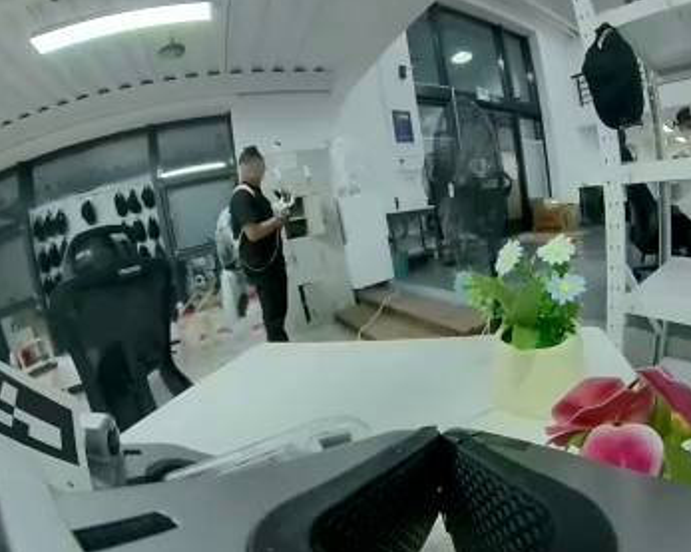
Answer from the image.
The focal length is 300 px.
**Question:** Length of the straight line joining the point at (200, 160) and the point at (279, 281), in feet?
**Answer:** Approx. 7.0 ft.

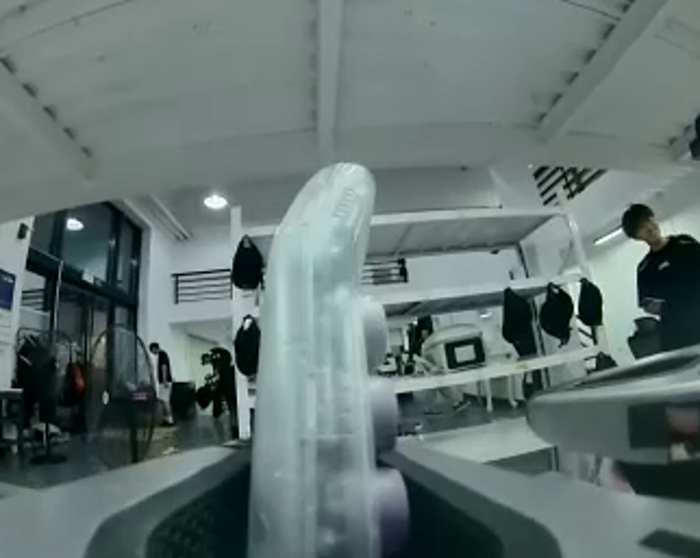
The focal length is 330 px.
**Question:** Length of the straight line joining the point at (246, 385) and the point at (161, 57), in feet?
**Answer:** Approx. 6.0 ft.

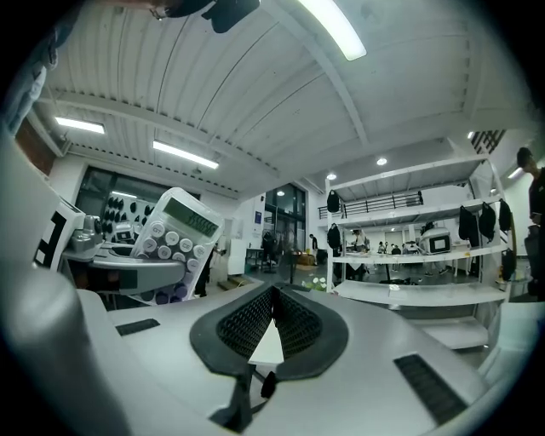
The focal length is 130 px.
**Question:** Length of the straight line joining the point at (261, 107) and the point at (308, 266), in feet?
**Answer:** Approx. 18.3 ft.

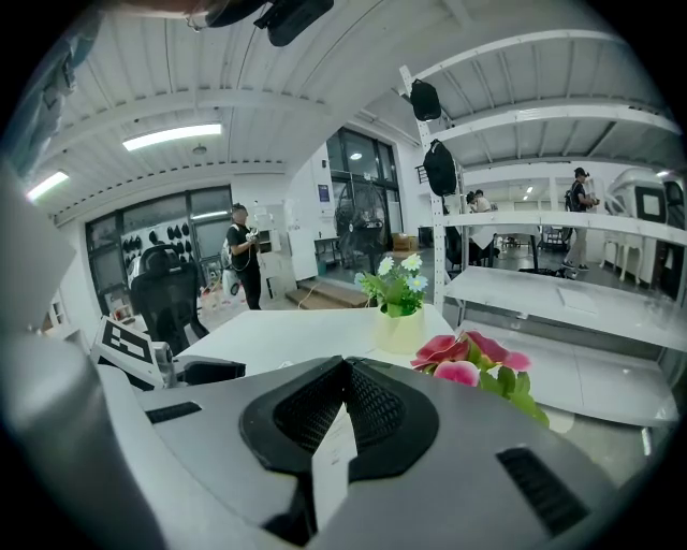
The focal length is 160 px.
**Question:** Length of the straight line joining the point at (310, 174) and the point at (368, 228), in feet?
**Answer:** Approx. 10.6 ft.

